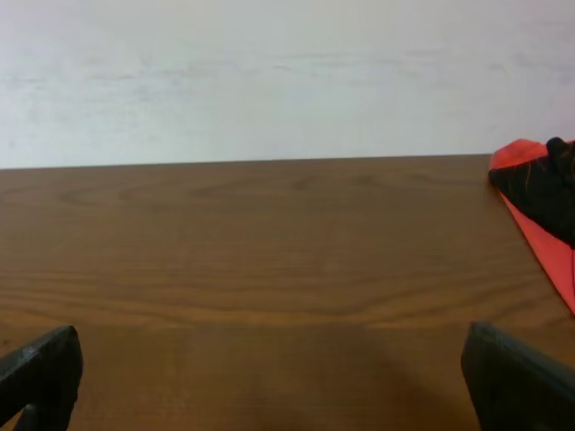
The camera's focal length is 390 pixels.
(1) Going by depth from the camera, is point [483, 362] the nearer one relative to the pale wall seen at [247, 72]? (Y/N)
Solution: Y
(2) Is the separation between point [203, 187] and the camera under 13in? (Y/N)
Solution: N
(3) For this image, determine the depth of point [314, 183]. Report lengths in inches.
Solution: 21.4
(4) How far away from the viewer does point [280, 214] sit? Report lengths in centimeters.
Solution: 47.6
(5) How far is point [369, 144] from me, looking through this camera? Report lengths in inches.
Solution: 23.6
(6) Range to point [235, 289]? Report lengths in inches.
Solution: 14.3
